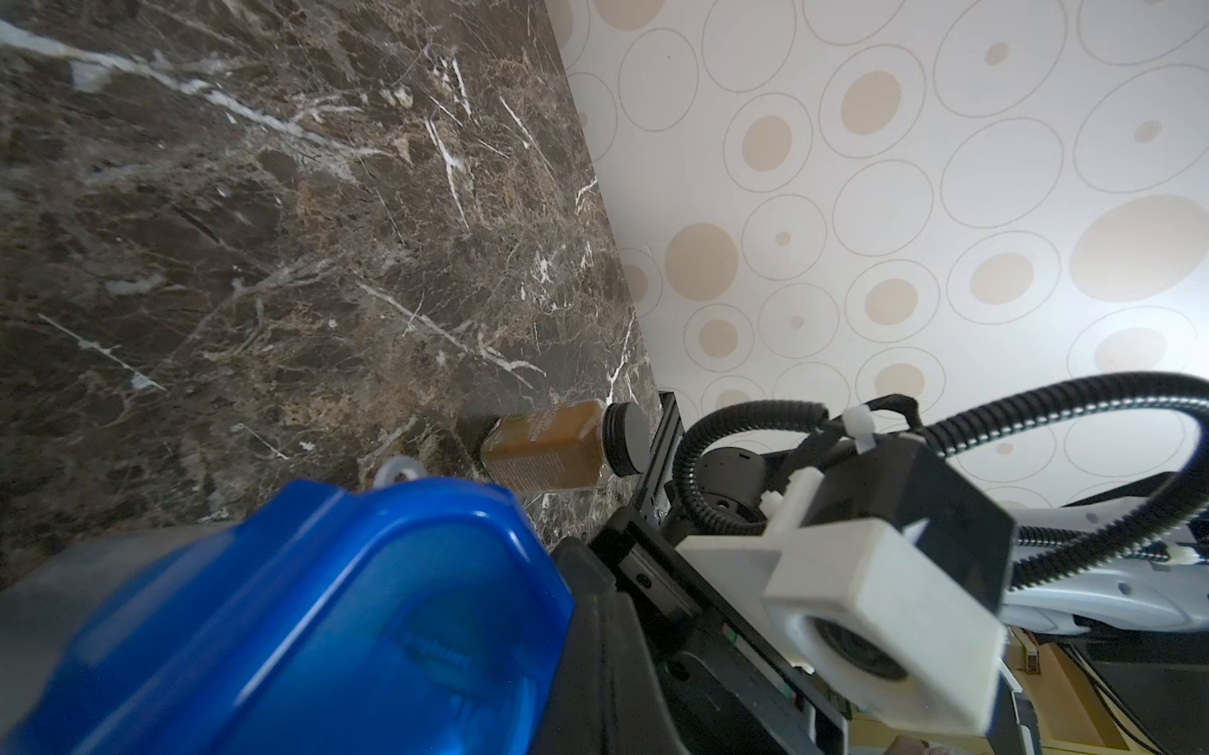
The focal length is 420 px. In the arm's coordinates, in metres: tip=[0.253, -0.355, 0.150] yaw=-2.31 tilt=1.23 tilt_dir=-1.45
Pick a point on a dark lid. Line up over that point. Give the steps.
Dark lid: at (627, 431)
Going straight down, the gripper lands at: (599, 616)
Offset right in the image: about 0.130 m
Offset up in the image: about 0.068 m
Image right, in the arm's axes = (cos(yaw), sin(yaw)) = (cos(-2.31), sin(-2.31)) = (-0.674, -0.739)
Image up, in the arm's axes = (-sin(yaw), cos(yaw)) = (0.739, -0.674)
Move = offset right * image right + offset up * image up = 0.130 * (-0.674, -0.739) + 0.068 * (0.739, -0.674) = (-0.037, -0.142) m
Goal = tip + move = (0.253, -0.355) + (-0.037, -0.142) = (0.216, -0.497) m
Length of the move = sqrt((-0.037)^2 + (-0.142)^2) = 0.147 m
Lined up before moving (within 0.02 m)? 0.147 >= 0.02, so no
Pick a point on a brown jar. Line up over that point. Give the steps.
Brown jar: at (548, 449)
Going straight down, the gripper lands at: (599, 616)
Offset right in the image: about 0.122 m, after correcting for the viewing angle (in raw pixels, the point is left of the landing spot)
Offset up in the image: about 0.061 m
Image right, in the arm's axes = (cos(yaw), sin(yaw)) = (cos(-2.31), sin(-2.31)) = (-0.674, -0.739)
Image up, in the arm's axes = (-sin(yaw), cos(yaw)) = (0.739, -0.674)
Move = offset right * image right + offset up * image up = 0.122 * (-0.674, -0.739) + 0.061 * (0.739, -0.674) = (-0.037, -0.131) m
Goal = tip + move = (0.253, -0.355) + (-0.037, -0.131) = (0.216, -0.486) m
Length of the move = sqrt((-0.037)^2 + (-0.131)^2) = 0.136 m
Lined up before moving (within 0.02 m)? 0.136 >= 0.02, so no
